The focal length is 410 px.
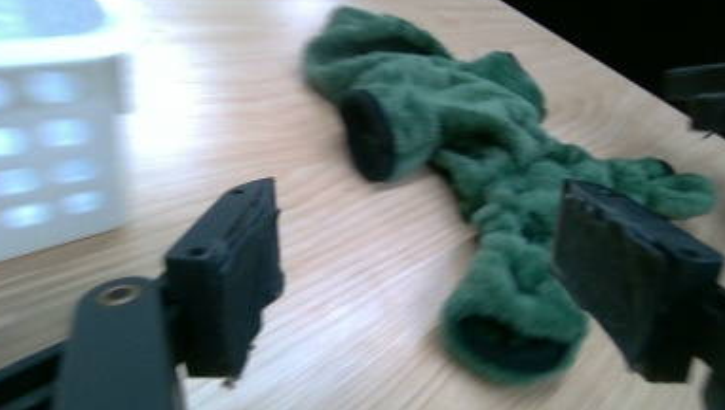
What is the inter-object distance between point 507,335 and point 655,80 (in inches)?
24.41

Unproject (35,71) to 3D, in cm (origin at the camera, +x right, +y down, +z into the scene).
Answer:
(-8.3, -3.4, 10.6)

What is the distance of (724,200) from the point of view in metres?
0.346

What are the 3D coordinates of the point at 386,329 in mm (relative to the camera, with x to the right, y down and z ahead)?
(10, 49, 163)

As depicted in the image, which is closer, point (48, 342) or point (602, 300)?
point (602, 300)

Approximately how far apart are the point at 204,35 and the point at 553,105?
31.1 cm

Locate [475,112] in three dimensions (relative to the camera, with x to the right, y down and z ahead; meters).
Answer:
(0.066, -0.054, 0.236)

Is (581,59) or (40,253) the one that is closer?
(40,253)

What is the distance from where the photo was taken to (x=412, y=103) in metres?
0.224

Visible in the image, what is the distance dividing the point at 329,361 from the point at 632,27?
0.682 meters

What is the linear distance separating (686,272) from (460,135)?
0.599 ft

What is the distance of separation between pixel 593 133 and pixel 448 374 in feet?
0.994

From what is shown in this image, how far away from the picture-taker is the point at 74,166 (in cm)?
13.2

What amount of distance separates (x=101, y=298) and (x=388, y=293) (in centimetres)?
12.5

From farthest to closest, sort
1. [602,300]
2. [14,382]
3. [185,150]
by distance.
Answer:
[185,150] → [602,300] → [14,382]

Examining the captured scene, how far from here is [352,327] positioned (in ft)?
0.525

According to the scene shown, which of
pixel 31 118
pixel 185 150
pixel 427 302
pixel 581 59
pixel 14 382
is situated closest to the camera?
pixel 14 382

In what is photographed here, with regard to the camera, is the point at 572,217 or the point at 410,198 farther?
the point at 410,198

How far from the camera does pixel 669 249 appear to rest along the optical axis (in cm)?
6.6

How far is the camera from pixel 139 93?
22.1cm

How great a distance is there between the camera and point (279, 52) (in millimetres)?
301

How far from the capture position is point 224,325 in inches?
2.64

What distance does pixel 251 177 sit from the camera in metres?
0.202
